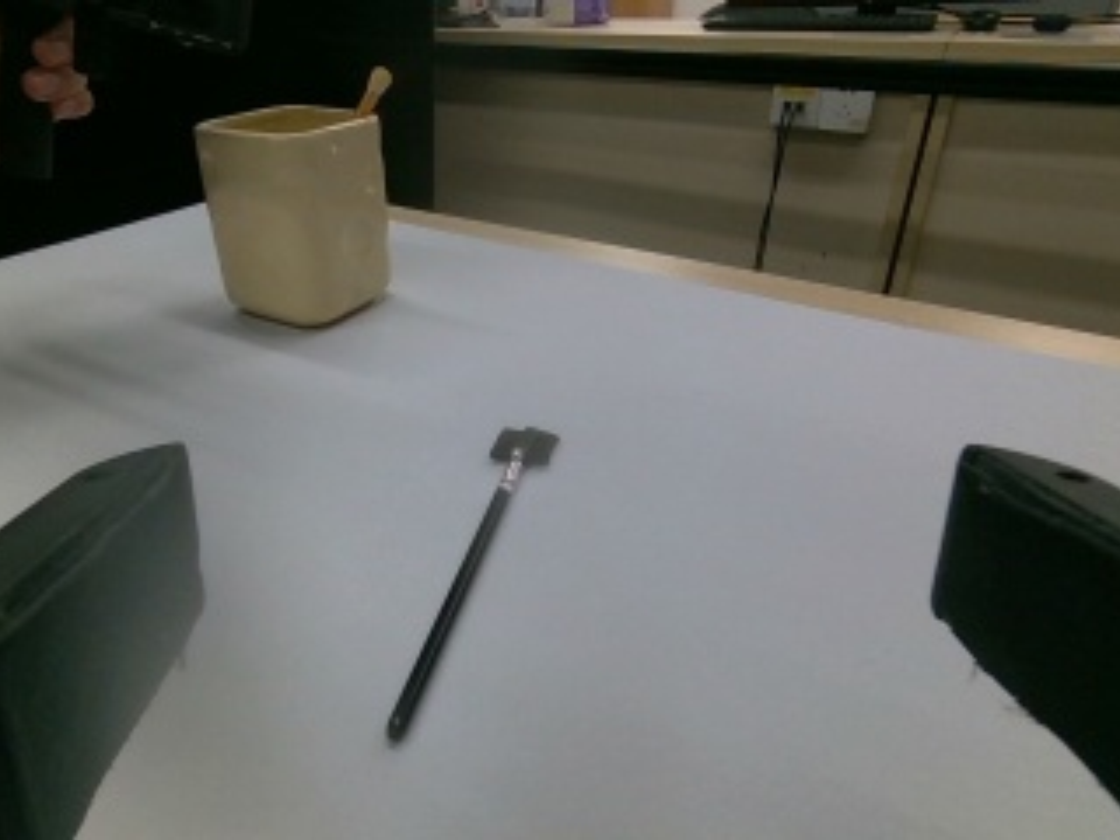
* **the cup at pixel (292,155) width estimate:** 10 cm
* **depth at the cup at pixel (292,155):** 39 cm
